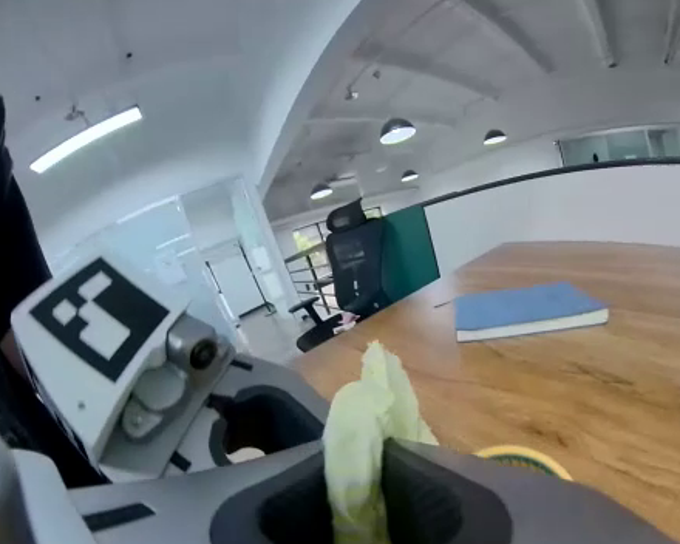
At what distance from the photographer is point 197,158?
3.106m

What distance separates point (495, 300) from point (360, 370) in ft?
0.809

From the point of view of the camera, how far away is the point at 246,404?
0.396ft

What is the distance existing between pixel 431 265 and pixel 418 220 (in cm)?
24.6

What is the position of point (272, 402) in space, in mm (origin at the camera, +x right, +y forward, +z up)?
(-44, 130, -80)

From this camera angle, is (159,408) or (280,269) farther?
(280,269)

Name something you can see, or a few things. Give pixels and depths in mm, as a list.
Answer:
- pale yellow cloth (365, 414): 84 mm

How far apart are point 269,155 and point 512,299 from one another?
10.100 ft

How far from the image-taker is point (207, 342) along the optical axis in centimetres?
11.2

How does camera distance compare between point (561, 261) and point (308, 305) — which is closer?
point (561, 261)

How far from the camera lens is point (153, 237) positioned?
10.372 ft

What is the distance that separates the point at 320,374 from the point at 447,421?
20.4 cm

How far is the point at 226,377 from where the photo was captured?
12.7cm

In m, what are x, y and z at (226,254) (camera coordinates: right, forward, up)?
(-2.325, 4.704, 0.420)

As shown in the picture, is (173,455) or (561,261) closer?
(173,455)

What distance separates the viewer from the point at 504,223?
76.9 cm

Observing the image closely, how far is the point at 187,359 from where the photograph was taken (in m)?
0.102

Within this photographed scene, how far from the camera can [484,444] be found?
0.422ft
